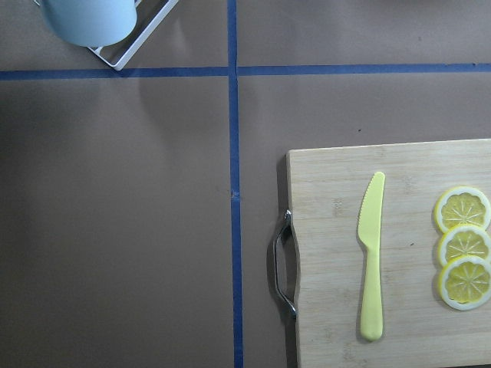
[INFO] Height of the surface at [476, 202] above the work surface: 0.6 inches
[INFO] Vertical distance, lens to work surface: 14.9 inches
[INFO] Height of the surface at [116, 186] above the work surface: 0.0 inches
